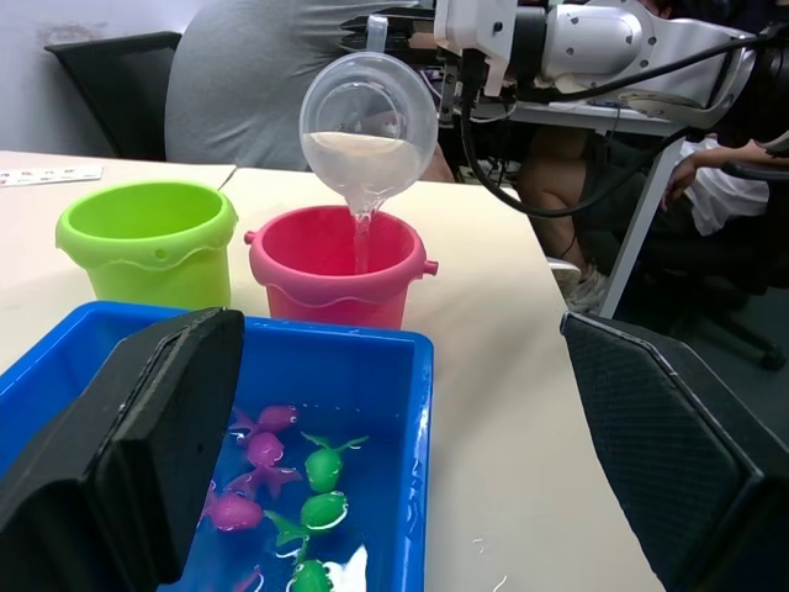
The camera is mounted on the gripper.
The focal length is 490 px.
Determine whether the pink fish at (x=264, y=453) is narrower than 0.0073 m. no
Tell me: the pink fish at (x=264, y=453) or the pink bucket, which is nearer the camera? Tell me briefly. Closer: the pink fish
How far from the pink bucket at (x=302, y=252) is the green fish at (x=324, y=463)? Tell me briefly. 0.171 m or so.
